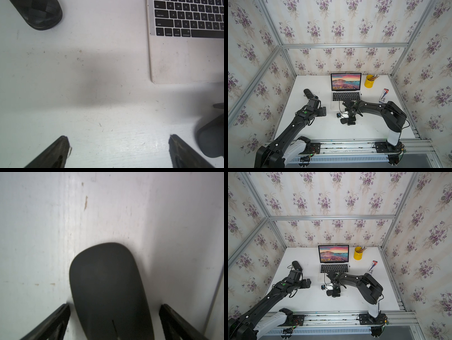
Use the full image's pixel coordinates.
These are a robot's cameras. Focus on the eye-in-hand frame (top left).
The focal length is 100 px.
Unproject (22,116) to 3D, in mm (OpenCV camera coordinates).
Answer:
(-146, 49, 184)

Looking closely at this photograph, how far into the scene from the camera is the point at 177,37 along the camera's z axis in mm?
206

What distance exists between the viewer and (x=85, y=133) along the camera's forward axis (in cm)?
18.9

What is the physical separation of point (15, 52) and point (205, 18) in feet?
1.257

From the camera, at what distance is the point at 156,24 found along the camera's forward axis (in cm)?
20.5

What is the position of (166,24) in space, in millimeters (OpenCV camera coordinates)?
(114, -116, 206)

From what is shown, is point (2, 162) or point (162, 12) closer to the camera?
point (2, 162)

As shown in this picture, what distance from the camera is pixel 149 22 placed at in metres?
0.204

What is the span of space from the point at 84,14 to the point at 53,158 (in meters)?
0.215

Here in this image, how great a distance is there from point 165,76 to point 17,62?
0.266 meters

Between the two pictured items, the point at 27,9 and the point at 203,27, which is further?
the point at 203,27

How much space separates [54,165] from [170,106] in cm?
19.9

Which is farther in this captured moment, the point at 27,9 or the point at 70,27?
the point at 70,27

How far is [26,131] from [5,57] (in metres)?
0.120

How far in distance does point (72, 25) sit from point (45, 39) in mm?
54

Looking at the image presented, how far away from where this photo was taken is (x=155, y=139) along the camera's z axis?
196 millimetres

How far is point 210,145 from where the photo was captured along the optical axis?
0.592ft

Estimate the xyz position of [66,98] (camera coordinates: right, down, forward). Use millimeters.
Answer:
(-78, 23, 190)

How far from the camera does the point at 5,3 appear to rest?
194 mm

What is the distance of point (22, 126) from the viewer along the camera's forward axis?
18.3 cm

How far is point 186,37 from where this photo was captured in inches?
8.18
